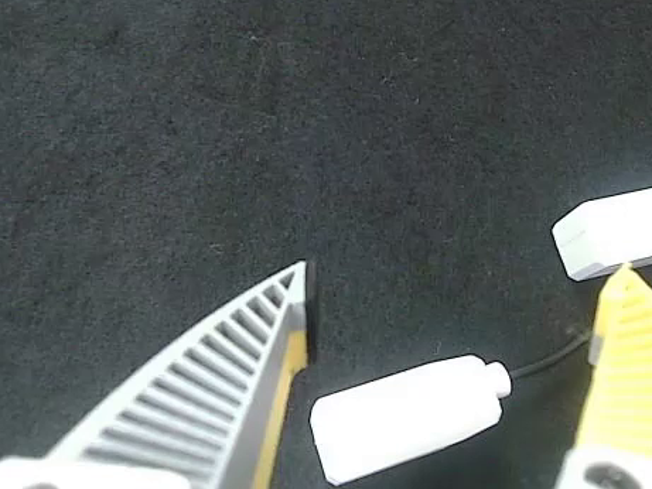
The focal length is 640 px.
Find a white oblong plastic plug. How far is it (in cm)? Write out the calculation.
Pixel: (405, 416)
Edge pixels: (314, 446), (509, 381)
Size in pixels = √((509 - 314)² + (446 - 381)²) = 206 px
Real size ≈ 5.7 cm
Distance from the camera = focal length × real size / size in pixels = 640 × 5.7 / 206 = 17.7 cm
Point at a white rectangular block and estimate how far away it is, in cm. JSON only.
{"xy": [644, 226], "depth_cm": 19.1}
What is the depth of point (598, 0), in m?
0.261
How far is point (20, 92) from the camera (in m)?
0.223
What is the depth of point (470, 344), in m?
0.202
